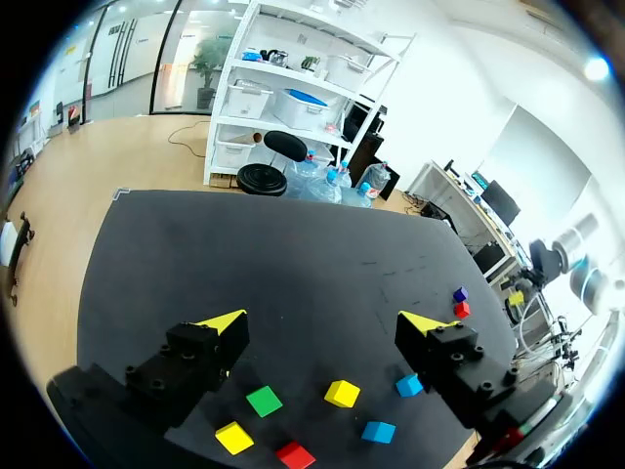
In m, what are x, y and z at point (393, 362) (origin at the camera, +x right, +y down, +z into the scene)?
(0.120, 0.208, 0.286)

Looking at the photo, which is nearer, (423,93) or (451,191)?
(423,93)

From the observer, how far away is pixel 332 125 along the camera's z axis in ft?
5.195

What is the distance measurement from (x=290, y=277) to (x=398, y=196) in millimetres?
2632

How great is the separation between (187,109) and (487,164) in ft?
15.286

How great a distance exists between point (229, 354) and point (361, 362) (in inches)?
10.08

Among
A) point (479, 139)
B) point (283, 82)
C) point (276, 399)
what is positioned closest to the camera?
point (276, 399)

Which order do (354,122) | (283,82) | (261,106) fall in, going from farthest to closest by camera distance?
(354,122)
(283,82)
(261,106)

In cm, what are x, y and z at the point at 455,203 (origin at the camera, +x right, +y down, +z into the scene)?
(210.8, -55.1, 271.9)

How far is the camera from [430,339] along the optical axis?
0.217 feet

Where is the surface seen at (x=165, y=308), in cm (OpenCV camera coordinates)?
(-20.7, 9.2, 20.2)

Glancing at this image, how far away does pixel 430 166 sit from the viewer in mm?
2459

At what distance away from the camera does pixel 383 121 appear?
1.750 metres

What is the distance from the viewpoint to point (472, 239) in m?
2.581

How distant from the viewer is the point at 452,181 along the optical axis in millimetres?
2152

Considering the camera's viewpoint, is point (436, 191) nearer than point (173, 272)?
No

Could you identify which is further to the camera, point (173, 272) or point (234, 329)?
point (173, 272)

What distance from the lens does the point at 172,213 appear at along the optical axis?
0.974ft

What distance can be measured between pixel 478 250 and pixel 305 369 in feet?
10.934

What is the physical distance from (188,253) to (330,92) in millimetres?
1845

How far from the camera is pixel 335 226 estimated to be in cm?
46.3

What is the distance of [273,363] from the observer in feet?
0.732

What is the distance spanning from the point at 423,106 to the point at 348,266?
2.413m
